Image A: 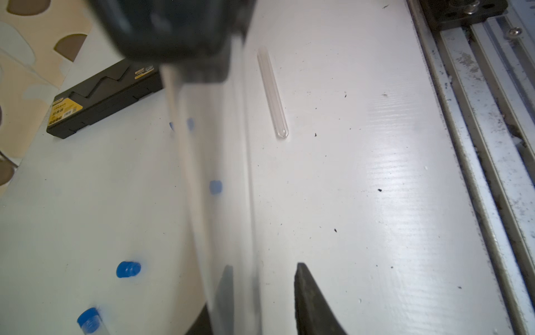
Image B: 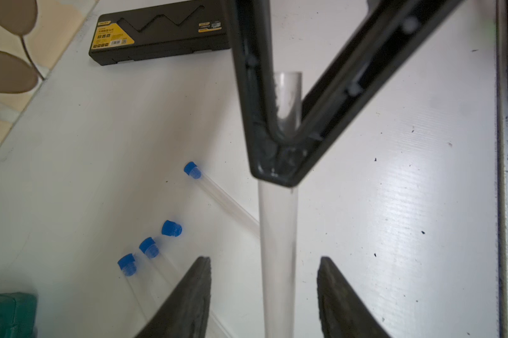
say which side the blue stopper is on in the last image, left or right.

left

